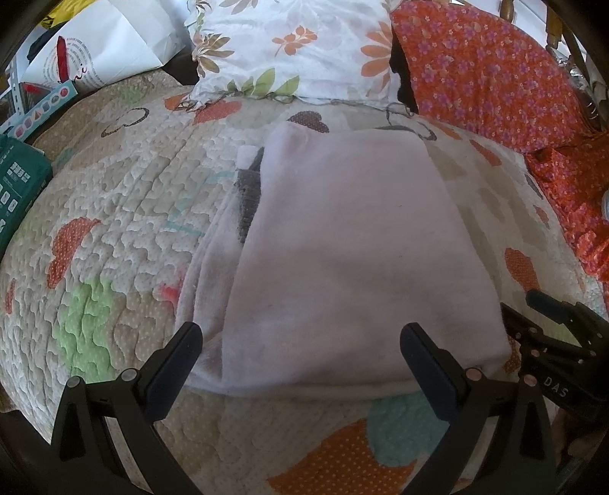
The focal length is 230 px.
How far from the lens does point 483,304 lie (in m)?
0.114

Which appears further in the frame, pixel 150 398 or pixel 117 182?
pixel 117 182

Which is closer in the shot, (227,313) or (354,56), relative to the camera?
(227,313)

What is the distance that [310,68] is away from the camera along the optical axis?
31.5cm

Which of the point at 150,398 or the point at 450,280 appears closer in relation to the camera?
the point at 150,398

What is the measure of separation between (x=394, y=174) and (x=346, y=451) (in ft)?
0.700

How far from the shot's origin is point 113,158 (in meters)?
0.242

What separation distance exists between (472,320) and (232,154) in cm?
29.4

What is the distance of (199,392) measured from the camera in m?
0.117

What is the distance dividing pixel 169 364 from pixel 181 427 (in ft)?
0.262

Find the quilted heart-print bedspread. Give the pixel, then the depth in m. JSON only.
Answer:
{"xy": [114, 229], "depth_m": 0.180}

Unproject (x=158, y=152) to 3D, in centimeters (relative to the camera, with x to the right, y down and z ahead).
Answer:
(-19.5, -13.8, 25.2)

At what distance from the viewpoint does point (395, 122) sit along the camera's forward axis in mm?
349

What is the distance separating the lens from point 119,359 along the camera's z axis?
4.53 inches

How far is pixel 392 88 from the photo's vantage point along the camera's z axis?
380mm

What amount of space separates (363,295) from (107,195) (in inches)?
11.55

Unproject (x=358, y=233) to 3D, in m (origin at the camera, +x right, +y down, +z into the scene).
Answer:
(0.037, -0.014, 0.148)

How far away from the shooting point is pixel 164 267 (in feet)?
0.545
